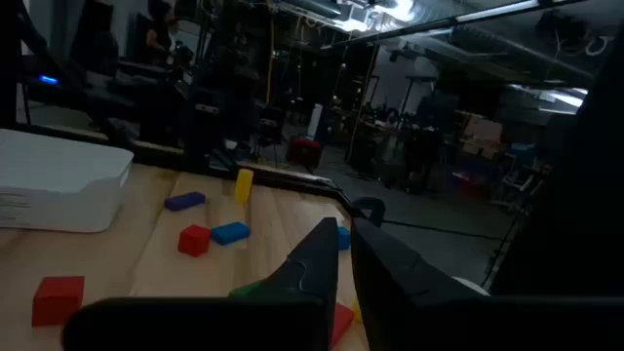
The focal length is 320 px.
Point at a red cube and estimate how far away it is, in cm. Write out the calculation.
Location: (57, 301)
Edges: (58, 277), (58, 324)
Size in pixels = 324 - 277 = 47 px
True size ≈ 3.9 cm
Depth = focal length * true size / size in pixels = 320 * 3.9 / 47 = 26.6 cm
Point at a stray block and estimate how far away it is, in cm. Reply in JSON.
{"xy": [178, 203], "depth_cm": 53.3}
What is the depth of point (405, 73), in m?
5.152
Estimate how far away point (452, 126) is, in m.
4.925
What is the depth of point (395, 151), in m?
4.914
